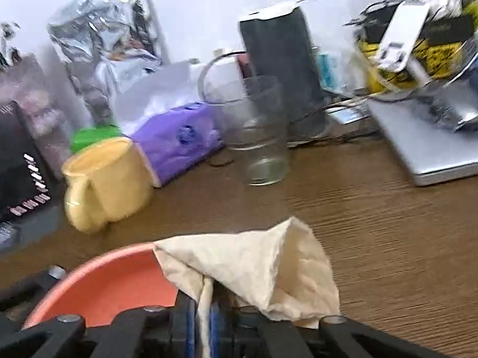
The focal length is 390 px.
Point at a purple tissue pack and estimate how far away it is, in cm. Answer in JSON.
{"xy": [179, 137], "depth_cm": 51.7}
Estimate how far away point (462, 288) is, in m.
0.222
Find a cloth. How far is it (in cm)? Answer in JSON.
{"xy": [196, 261], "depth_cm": 12.0}
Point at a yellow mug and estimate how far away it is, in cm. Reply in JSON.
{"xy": [110, 179], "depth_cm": 45.8}
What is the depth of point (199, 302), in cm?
11.3
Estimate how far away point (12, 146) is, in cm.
58.5
